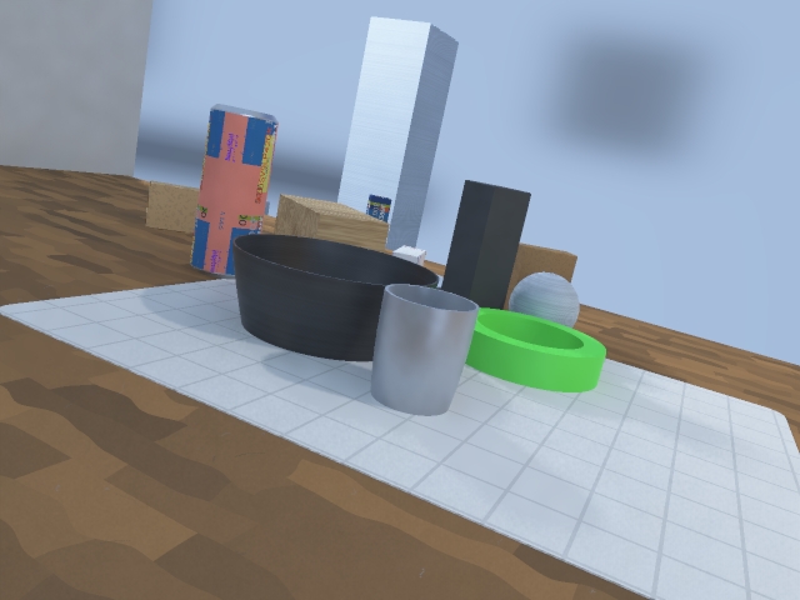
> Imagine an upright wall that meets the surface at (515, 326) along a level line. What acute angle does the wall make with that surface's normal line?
approximately 90 deg
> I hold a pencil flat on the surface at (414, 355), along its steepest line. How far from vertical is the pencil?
approximately 3 deg
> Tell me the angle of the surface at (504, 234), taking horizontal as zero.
approximately 90 deg
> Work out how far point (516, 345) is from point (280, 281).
approximately 0.15 m
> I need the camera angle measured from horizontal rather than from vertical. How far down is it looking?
approximately 12 deg
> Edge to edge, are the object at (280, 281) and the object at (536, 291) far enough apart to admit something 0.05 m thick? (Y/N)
Y
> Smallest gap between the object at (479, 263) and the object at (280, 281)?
approximately 0.05 m
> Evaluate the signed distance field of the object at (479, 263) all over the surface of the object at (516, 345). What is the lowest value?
approximately 0.01 m
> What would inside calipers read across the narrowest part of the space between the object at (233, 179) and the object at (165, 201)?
approximately 0.14 m
